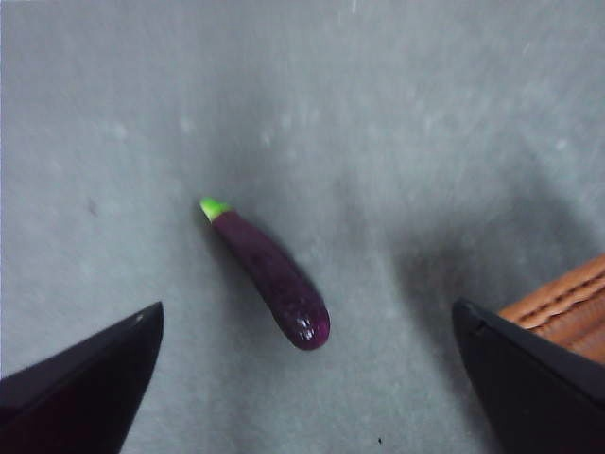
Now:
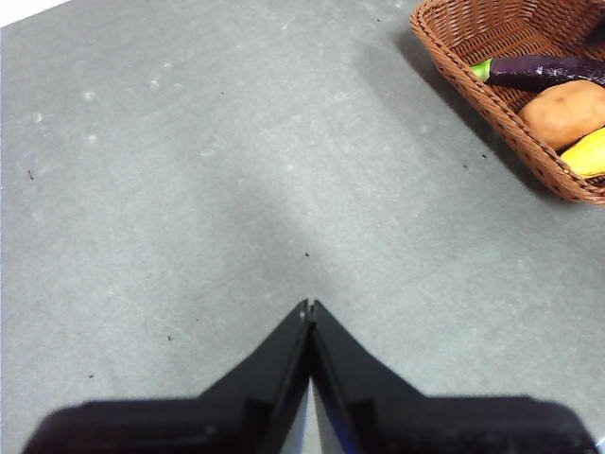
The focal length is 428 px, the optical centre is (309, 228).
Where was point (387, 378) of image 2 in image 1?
on the gripper
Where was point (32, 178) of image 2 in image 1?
[96, 212]
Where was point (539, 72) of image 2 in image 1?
out of view
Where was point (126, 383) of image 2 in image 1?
out of view
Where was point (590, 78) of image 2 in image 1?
out of view
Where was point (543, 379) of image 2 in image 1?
out of view
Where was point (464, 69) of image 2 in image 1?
out of view
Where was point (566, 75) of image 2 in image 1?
out of view
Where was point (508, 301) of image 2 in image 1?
out of view
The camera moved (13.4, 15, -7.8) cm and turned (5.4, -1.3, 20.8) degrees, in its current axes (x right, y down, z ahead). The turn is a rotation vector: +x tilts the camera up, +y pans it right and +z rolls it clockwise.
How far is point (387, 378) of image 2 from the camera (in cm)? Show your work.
In image 1: it moves with the camera, so can't triangulate
Depth by eye ≈ 8.5 cm
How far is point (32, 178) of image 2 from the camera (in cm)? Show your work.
In image 1: (96, 212)
Lens distortion: small
Without the rotation = (96, 212) rotated by (-5.4, 1.3, -20.8) degrees = (121, 326)
Parallax in y = 326 - 178 = 148 px
Pixels from centre = 326 - 228 = 98 px
Depth = (focal length * move down - pixels from centre * move ahead) / parallax = (428 * 15 - 98 * (-7.8)) / 148 = (6420 - (-764.4)) / 148 = 7184.4 / 148 = 48.5 cm
